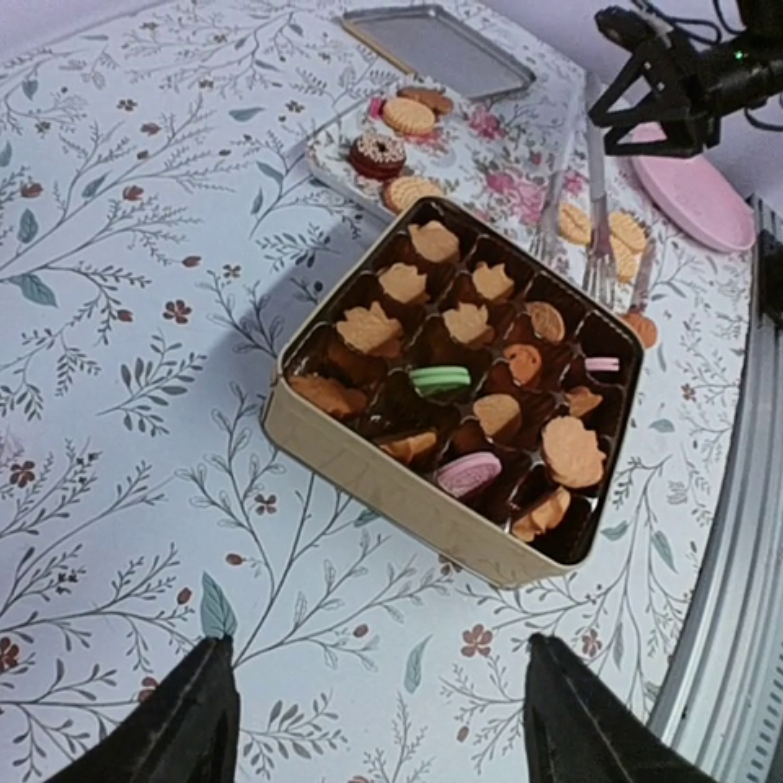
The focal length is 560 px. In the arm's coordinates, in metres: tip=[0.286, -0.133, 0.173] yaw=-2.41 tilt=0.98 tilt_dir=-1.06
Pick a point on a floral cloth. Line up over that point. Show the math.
Floral cloth: pixel (82, 506)
Spot straight below the gripper: (270, 661)
Gap right in the picture ≈ -0.098 m
Gap up in the picture ≈ 0.064 m
Picture right, in the arm's axes = (cos(yaw), sin(yaw)) = (cos(-2.41), sin(-2.41)) = (-0.744, -0.668)
Picture up, in the arm's axes = (-sin(yaw), cos(yaw)) = (0.668, -0.744)
Move = gap right × picture right + gap up × picture up = -0.098 × (-0.744, -0.668) + 0.064 × (0.668, -0.744) = (0.116, 0.018) m
Target = tip + move = (0.286, -0.133) + (0.116, 0.018) = (0.402, -0.115) m
Length of the move = √(0.116² + 0.018²) = 0.117 m
Lined up to begin with (within 0.02 m)? 0.117 ≥ 0.02, so no
